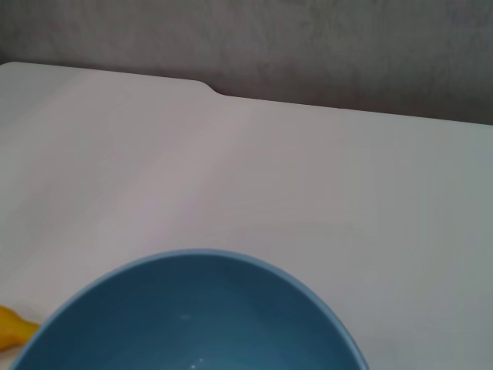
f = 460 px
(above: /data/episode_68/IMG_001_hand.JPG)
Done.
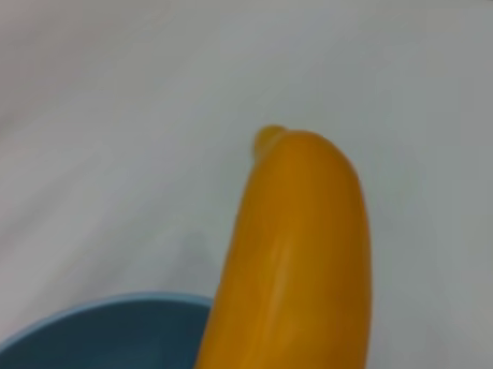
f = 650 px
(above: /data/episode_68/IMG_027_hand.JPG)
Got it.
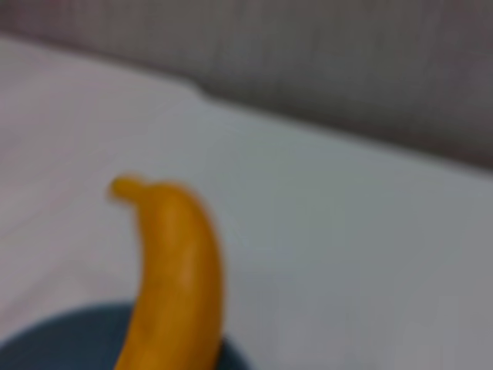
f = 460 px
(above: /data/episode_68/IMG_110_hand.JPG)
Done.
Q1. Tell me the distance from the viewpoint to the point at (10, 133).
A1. 54.0 centimetres

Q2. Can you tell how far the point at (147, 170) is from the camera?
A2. 48.0 centimetres

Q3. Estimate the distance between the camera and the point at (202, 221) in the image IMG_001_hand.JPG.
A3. 42.8 centimetres

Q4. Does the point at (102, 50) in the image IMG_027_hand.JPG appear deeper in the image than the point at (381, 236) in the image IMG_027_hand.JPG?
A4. yes

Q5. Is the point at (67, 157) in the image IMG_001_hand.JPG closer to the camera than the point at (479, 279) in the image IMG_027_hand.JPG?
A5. no

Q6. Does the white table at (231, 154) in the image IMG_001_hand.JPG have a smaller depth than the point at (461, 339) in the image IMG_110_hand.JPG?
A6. no

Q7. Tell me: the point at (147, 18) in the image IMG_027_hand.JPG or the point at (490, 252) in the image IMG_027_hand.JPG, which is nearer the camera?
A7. the point at (490, 252) in the image IMG_027_hand.JPG

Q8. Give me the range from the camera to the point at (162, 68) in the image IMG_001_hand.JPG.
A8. 65.7 centimetres

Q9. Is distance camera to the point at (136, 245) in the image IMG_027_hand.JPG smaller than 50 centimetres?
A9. yes

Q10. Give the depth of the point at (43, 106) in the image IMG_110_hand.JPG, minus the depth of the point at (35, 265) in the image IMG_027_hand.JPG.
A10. 24.3 centimetres

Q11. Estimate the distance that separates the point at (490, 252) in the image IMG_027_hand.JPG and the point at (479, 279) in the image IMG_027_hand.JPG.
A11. 1.7 centimetres

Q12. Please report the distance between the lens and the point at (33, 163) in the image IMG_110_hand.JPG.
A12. 48.9 centimetres

